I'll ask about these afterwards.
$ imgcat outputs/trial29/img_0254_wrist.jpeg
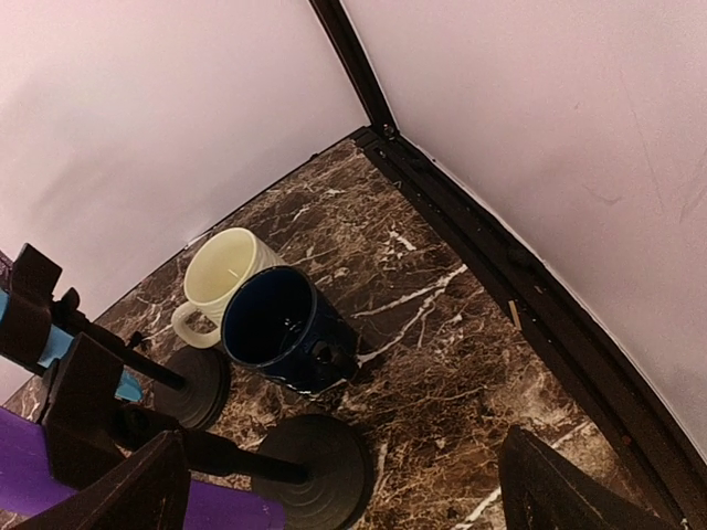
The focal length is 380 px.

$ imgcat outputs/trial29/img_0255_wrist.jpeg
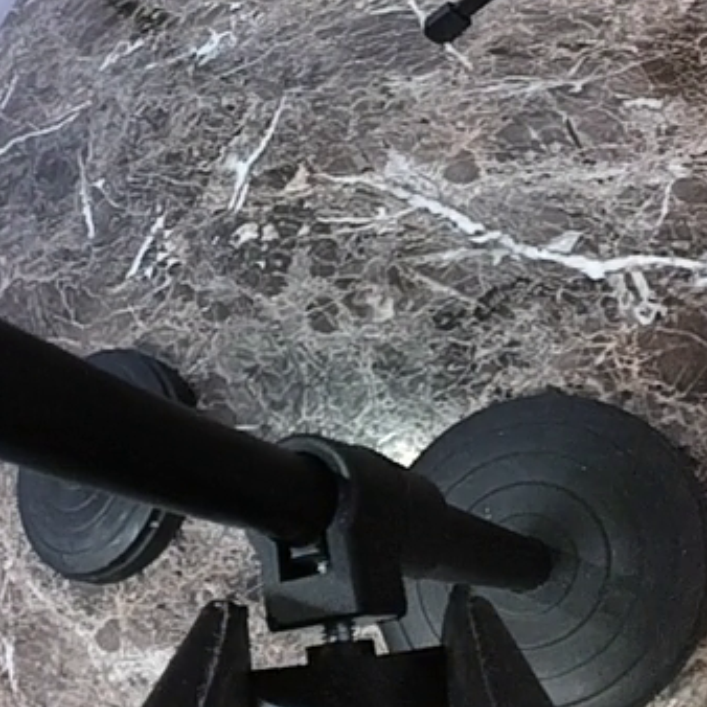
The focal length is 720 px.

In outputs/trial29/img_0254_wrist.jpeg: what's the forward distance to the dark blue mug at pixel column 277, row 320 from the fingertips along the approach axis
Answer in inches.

About 8.8 inches

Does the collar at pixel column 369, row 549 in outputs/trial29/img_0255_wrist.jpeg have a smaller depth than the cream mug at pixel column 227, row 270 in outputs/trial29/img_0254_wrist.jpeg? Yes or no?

Yes

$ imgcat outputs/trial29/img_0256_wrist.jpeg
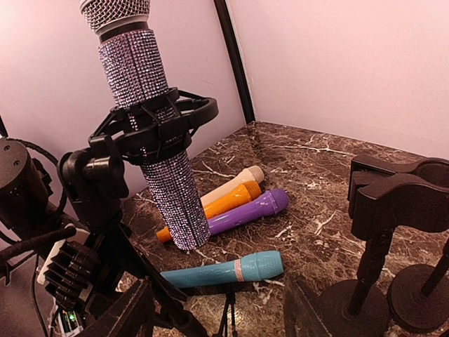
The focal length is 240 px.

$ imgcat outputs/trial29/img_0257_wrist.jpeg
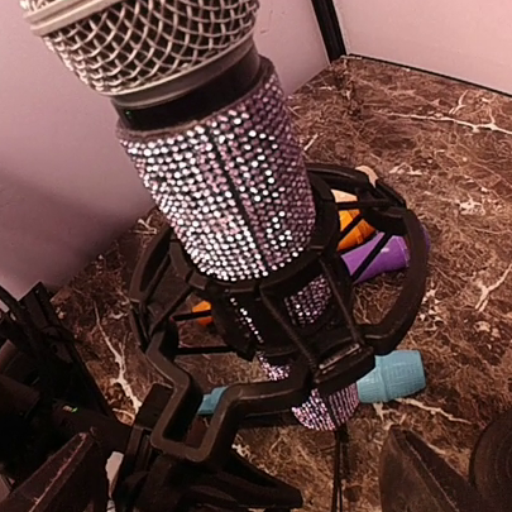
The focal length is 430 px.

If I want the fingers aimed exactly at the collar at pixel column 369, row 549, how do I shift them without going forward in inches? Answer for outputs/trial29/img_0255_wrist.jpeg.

0.1 inches right; 0.6 inches up

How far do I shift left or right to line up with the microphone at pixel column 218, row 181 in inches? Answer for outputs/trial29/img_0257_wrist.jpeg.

0.2 inches left

